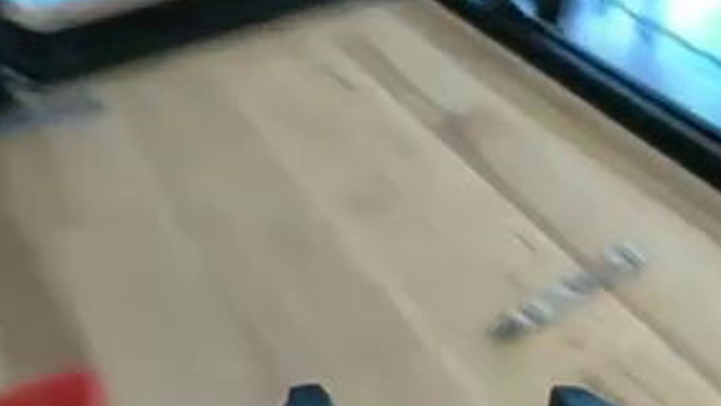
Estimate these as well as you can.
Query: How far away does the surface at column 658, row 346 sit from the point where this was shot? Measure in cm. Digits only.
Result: 35.0
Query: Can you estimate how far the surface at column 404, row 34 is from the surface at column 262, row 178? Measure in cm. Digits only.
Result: 19.5
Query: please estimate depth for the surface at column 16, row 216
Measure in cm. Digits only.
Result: 47.6
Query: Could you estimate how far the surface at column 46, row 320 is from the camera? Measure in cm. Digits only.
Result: 40.1
